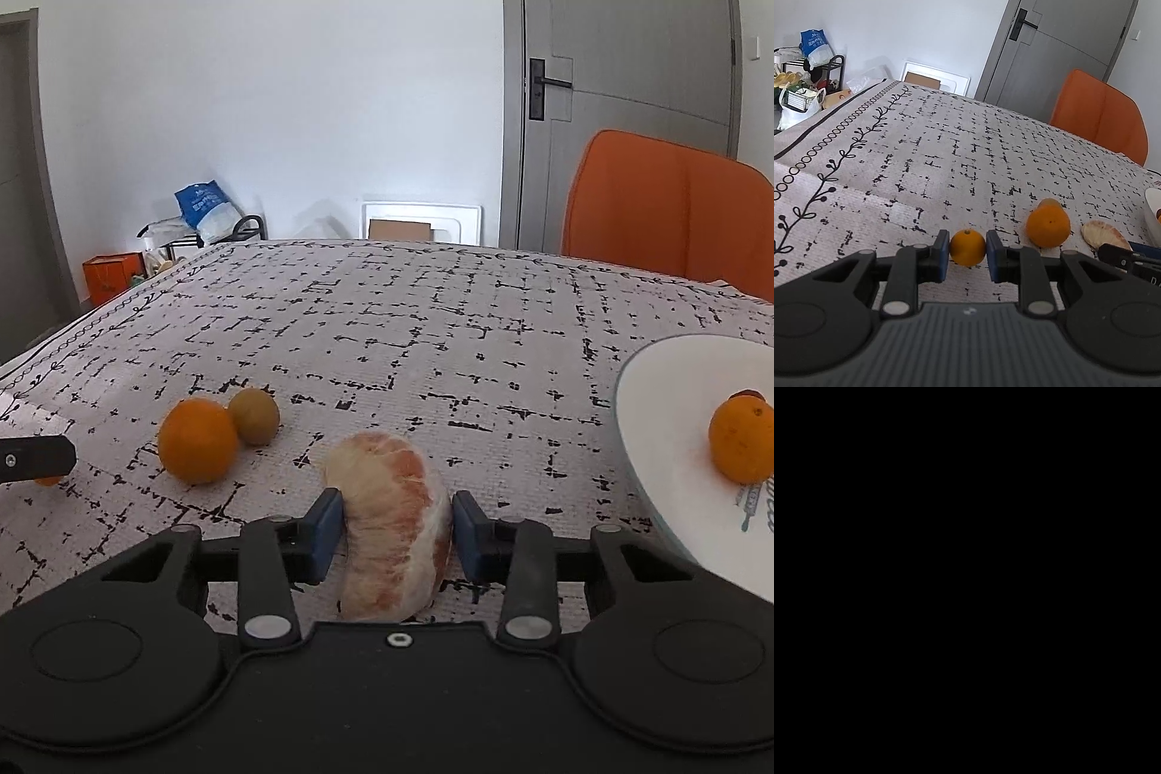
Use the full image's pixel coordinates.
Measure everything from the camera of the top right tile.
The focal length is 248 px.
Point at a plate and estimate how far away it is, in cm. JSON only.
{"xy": [1152, 221], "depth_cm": 25.7}
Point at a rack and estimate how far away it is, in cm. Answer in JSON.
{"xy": [807, 101], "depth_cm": 121.7}
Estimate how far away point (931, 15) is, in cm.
135.8
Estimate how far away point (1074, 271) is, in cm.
7.9
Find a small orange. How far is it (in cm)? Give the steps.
Position in the image: (968, 248)
Endpoints: (967, 229), (967, 267)
Apparent size = 267 - 229 = 38 px
Real size: about 2.2 cm
Distance = focal length * real size / apparent size = 248 * 2.2 / 38 = 14.4 cm
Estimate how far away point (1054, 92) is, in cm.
163.0
